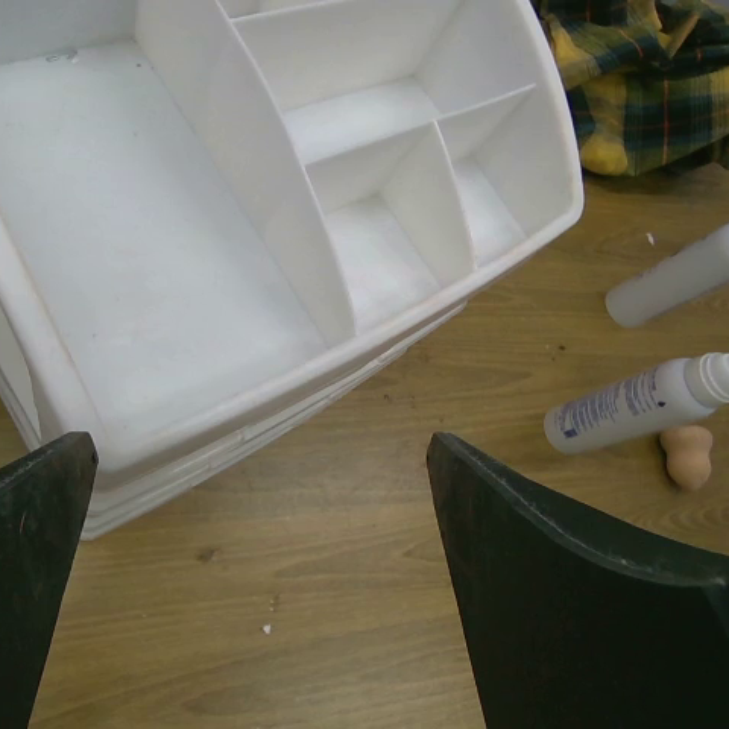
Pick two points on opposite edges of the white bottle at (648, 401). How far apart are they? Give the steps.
Real size: about 4.3 cm
Edges: (639, 374), (658, 432)
Apparent size = sqrt((658 - 639)^2 + (432 - 374)^2) = 61 px
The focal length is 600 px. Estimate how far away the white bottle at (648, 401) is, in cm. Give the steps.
Distance from the camera = focal length * real size / apparent size = 600 * 4.3 / 61 = 42.3 cm
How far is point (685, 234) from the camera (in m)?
0.66
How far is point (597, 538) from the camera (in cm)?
8.1
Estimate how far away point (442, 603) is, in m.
0.42
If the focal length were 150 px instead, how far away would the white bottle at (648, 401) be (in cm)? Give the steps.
Distance from the camera = focal length * real size / apparent size = 150 * 4.3 / 61 = 10.6 cm
